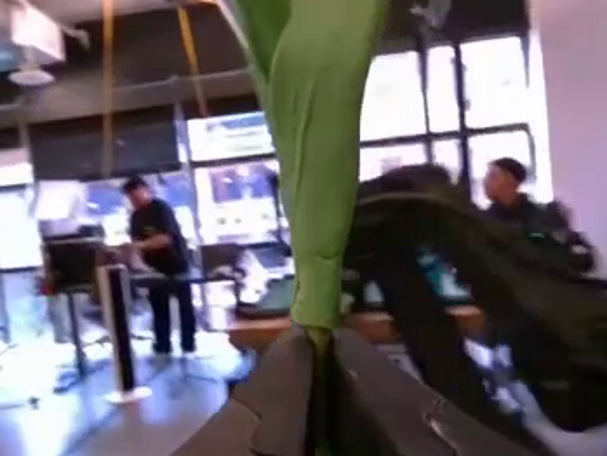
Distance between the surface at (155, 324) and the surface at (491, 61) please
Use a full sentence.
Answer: From the surface at (155, 324) to the surface at (491, 61) it is 338.1 centimeters.
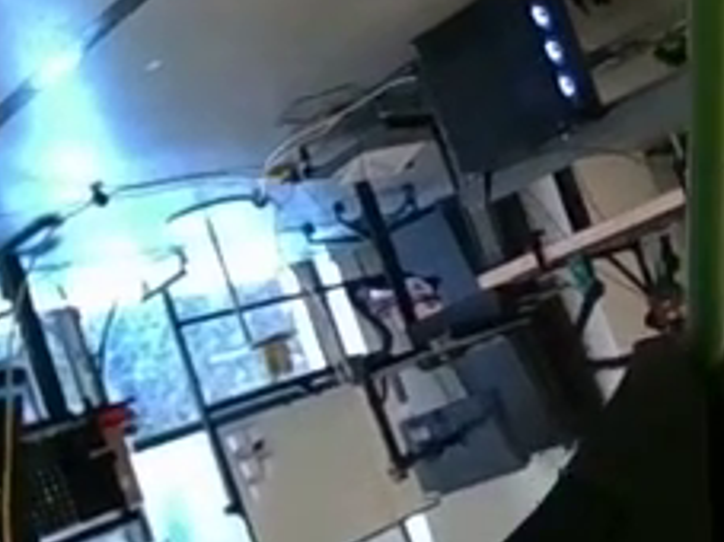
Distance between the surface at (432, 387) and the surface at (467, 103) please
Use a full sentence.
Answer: From the surface at (432, 387) to the surface at (467, 103) it is 115.5 centimeters.
